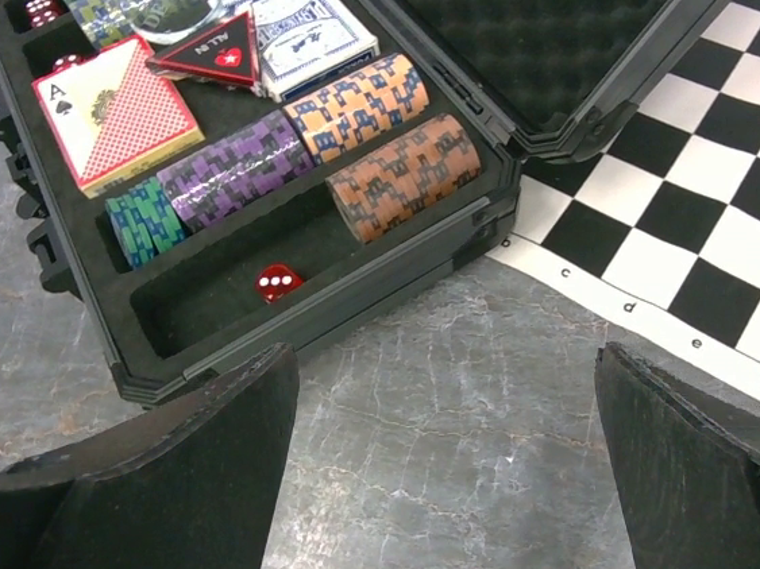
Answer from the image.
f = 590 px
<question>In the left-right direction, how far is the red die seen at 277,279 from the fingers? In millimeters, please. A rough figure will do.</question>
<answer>Left by 79 millimeters.</answer>
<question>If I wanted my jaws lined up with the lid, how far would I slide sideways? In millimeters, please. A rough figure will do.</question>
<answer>Right by 55 millimeters.</answer>
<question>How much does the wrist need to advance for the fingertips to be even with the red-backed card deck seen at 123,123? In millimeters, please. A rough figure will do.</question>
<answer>176 millimeters.</answer>
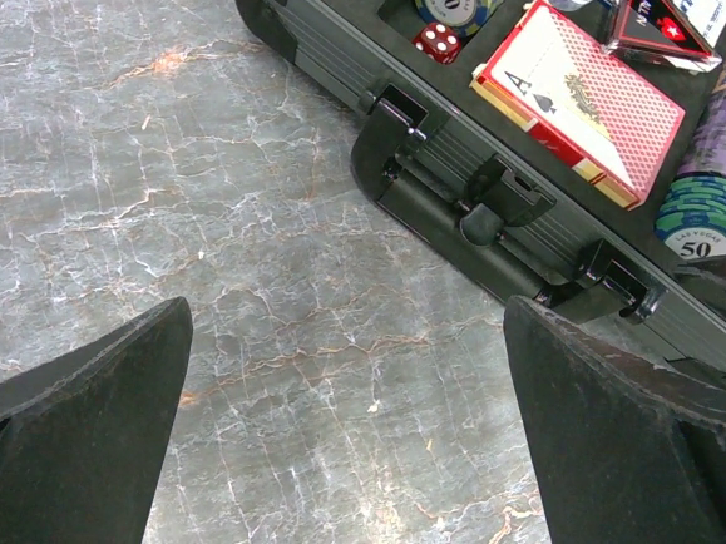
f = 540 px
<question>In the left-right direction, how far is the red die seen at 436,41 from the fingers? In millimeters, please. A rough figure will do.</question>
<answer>Right by 41 millimeters.</answer>
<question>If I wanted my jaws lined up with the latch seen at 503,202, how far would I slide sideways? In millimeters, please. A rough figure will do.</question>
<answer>Right by 67 millimeters.</answer>
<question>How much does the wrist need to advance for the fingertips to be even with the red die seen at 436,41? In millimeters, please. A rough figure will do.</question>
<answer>148 millimeters.</answer>
